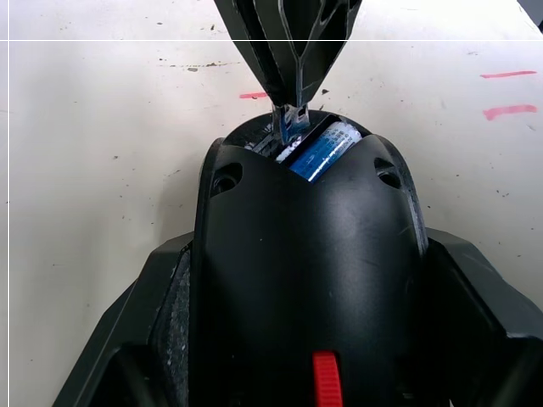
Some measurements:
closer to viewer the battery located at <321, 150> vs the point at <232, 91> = The battery located at <321, 150>
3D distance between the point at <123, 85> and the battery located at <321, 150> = 97mm
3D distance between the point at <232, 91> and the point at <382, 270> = 95mm
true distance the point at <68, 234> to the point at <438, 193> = 122mm
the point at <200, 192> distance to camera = 89mm
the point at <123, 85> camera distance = 139mm
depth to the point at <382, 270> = 73mm
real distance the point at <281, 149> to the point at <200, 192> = 25mm
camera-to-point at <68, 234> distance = 107mm
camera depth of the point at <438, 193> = 111mm
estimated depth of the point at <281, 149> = 92mm
